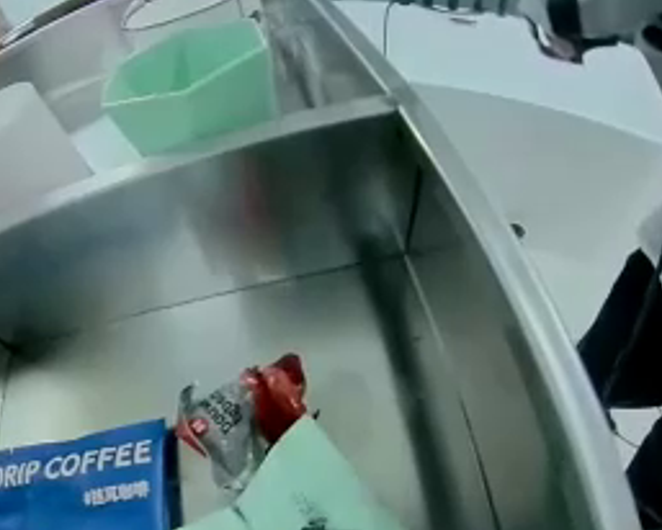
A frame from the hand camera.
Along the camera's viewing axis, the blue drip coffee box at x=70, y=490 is 11.5 cm out.
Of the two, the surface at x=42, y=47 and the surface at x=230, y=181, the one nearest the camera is the surface at x=230, y=181.
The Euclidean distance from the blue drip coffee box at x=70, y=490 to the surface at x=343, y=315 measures 13.8 cm.
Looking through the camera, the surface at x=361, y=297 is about 17.2 cm away.
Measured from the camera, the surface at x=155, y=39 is 17.9 cm away.
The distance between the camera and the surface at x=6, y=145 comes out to 14.5 cm.
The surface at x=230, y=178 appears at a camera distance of 13.4 cm.
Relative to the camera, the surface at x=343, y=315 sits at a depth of 16.8 cm.
